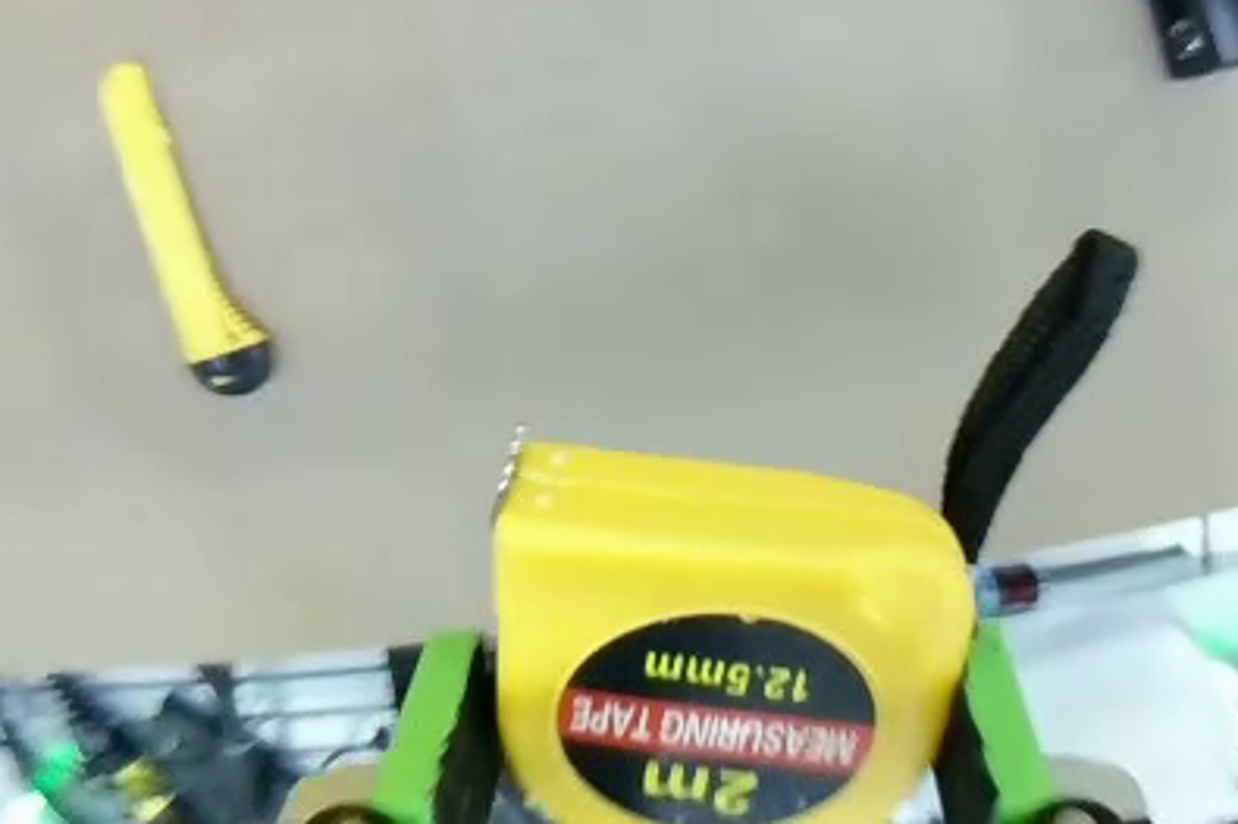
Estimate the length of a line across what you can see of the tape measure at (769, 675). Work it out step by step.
Real size ≈ 4.9 cm
Edge pixels: (500, 643), (952, 697)
Apparent size = √((952 - 500)² + (697 - 643)²) = 455 px
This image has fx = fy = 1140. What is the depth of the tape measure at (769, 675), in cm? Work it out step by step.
Depth = focal length × real size / apparent size = 1140 × 4.9 / 455 = 12.3 cm
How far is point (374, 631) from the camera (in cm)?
52.6
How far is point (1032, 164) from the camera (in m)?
0.41
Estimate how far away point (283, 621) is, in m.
0.53
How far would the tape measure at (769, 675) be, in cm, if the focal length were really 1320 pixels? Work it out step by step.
Depth = focal length × real size / apparent size = 1320 × 4.9 / 455 = 14.2 cm
